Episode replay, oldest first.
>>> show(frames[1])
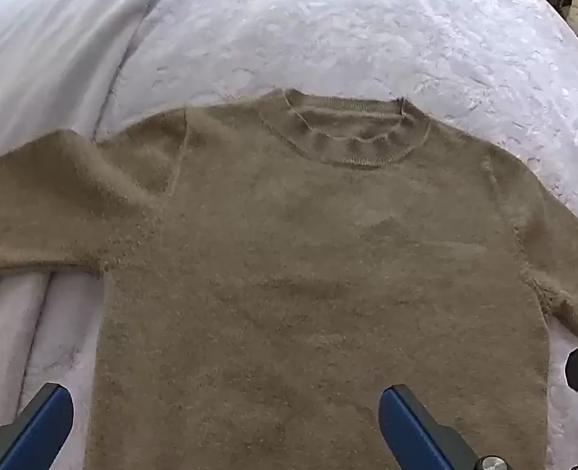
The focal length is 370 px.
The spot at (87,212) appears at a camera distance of 0.300 metres.
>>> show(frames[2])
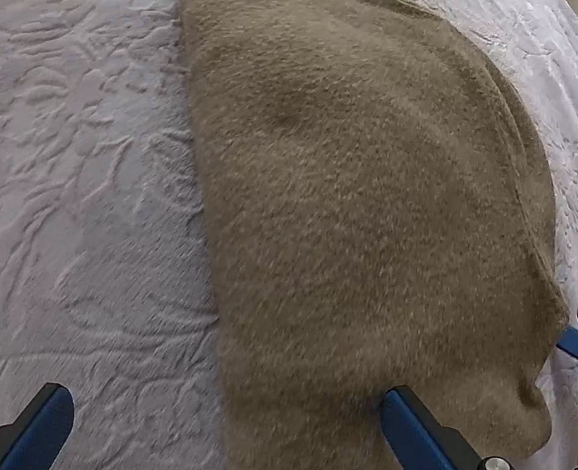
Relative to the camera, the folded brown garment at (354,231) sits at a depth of 0.138 metres.
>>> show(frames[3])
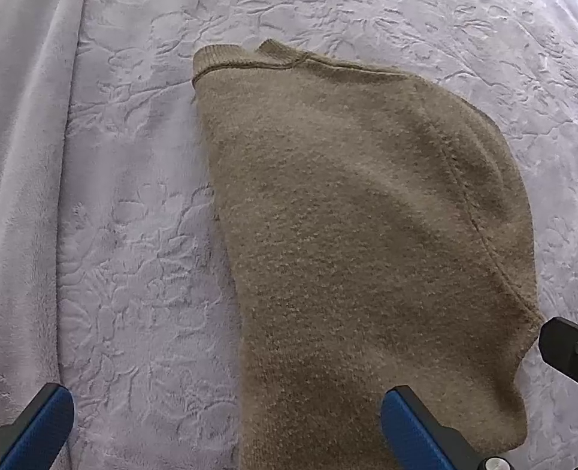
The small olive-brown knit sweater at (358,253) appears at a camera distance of 0.182 metres.
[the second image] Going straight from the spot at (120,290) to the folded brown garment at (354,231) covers 0.096 metres.
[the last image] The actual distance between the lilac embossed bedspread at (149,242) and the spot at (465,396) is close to 0.210 metres.
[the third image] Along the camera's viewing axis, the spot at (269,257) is 0.170 metres out.
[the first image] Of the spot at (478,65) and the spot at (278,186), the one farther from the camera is the spot at (478,65).
